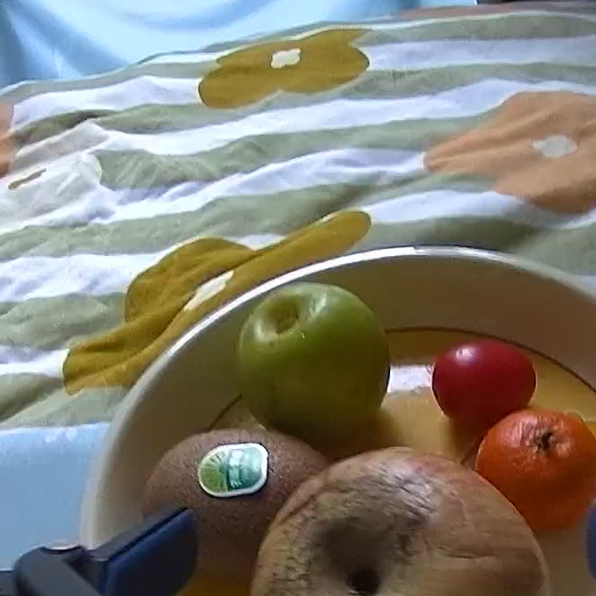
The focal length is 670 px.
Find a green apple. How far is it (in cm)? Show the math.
Position in the image: (313, 361)
Edges: (235, 351), (389, 384)
Size in pixels = √((389 - 235)² + (384 - 351)²) = 157 px
Physical size ≈ 5.2 cm
Depth = focal length × physical size / size in pixels = 670 × 5.2 / 157 = 22.2 cm
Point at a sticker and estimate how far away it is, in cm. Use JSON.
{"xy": [215, 484], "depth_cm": 18.4}
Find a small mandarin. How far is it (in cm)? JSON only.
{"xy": [541, 468], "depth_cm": 18.7}
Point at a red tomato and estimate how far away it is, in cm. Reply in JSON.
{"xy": [483, 381], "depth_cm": 22.0}
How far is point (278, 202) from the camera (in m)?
0.701
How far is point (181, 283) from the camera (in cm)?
62.5
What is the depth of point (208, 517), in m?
0.180
